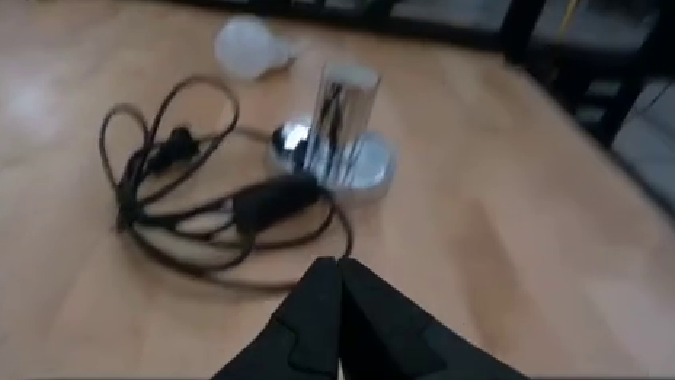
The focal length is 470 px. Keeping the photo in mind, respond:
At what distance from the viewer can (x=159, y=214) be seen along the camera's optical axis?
0.952 feet

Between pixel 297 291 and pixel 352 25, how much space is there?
0.653m

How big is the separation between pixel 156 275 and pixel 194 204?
0.220 ft

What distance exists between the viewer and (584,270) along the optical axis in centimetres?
32.2

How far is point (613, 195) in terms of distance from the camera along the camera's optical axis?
41.0 cm

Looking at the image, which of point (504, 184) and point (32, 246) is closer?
point (32, 246)

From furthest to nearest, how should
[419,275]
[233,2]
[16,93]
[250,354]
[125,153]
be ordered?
[233,2], [16,93], [125,153], [419,275], [250,354]

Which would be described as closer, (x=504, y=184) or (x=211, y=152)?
(x=211, y=152)

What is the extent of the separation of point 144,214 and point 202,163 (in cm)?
7.1

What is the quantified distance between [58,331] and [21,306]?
27mm

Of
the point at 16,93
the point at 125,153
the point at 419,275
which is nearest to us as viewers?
the point at 419,275

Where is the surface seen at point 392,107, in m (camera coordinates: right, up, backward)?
(0.054, 0.084, -0.487)

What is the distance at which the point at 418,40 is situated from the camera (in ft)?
2.290

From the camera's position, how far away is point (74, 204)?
0.283 meters

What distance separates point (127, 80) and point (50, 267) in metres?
0.247

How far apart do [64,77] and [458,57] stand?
49.2 cm

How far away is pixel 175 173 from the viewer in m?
0.326

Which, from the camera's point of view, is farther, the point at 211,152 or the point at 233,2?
the point at 233,2

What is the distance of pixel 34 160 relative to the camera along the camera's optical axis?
1.018 feet

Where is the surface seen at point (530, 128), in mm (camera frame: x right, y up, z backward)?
(196, 62, -503)

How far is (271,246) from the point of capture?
281 mm

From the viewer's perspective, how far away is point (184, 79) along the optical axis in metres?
0.458

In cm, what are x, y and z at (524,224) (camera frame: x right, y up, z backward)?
(13.3, -2.5, -35.3)
